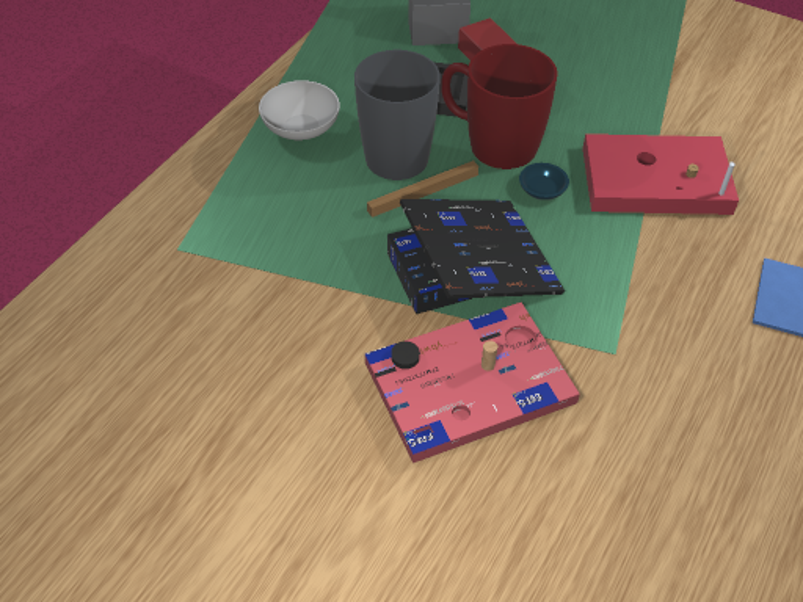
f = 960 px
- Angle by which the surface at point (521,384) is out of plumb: 90°
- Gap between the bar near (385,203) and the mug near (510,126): 1.3 cm
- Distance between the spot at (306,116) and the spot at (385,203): 16.9 cm
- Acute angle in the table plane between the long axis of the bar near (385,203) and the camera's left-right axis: 29°
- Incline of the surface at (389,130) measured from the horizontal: 86°
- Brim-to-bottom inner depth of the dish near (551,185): 1.0 cm
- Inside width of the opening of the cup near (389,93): 8.0 cm
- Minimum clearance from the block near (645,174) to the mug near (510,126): 4.5 cm
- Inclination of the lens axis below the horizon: 51°
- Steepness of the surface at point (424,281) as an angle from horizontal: 0°
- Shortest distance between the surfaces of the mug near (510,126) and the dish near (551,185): 1.0 cm
